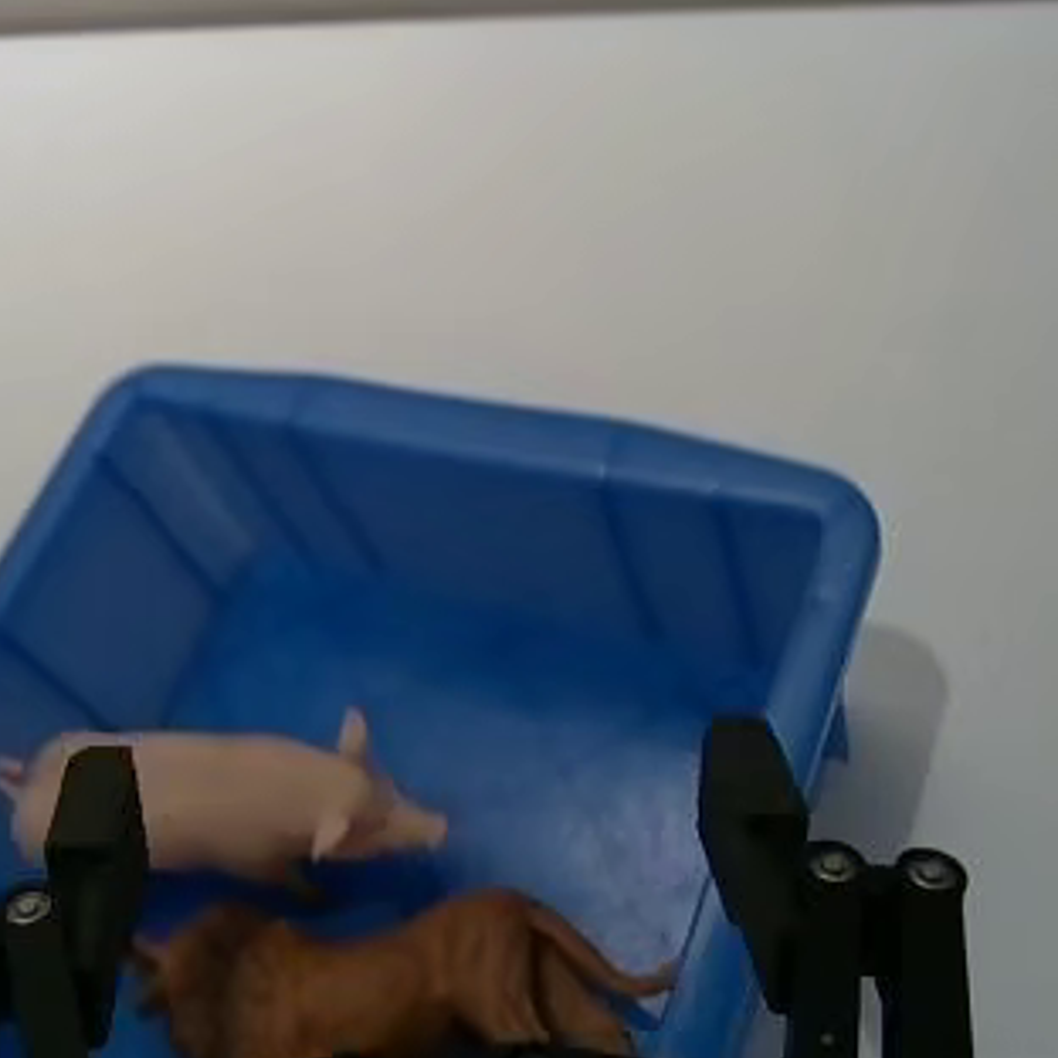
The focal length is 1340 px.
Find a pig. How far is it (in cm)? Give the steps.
Location: (222, 801)
Edge pixels: (215, 735), (226, 873)
Size in pixels = sqrt((226 - 215)^2 + (873 - 735)^2) = 138 px
Physical size ≈ 2.8 cm
Distance = focal length * physical size / size in pixels = 1340 * 2.8 / 138 = 27.2 cm
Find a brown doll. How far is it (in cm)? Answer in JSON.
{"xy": [388, 981], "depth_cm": 25.1}
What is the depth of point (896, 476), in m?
0.318
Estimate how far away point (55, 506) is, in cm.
30.1
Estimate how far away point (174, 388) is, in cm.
31.0
